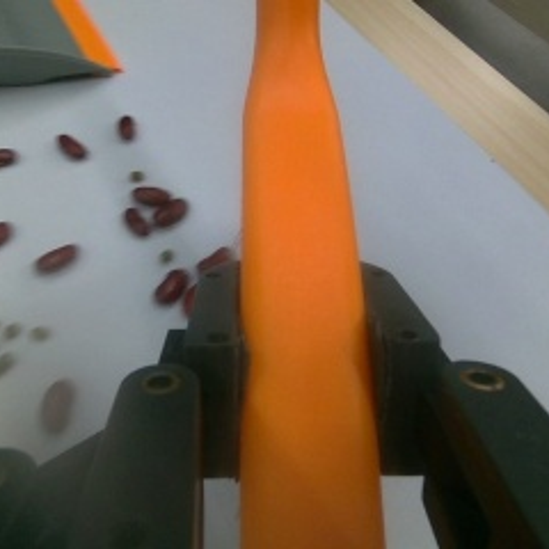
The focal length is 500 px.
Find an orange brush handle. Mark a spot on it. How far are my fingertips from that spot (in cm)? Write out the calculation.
Where the fingertips would meet: pixel (288, 302), depth ≈ 11.2 cm
Orange brush handle: pixel (307, 460), depth ≈ 7.4 cm
Forward = object depth - fingertip depth = 7.4 - 11.2 = -3.8 cm
Right of the fingertips ≈ 0.0 cm
Down from the fingertips ≈ 2.2 cm
Total distance = sqrt(forward^2 + right^2 + down^2) = sqrt((-3.8)^2 + 0.0^2 + 2.2^2) = 4.4 cm
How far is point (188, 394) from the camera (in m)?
0.068
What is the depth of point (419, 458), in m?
0.078
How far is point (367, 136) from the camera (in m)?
0.248
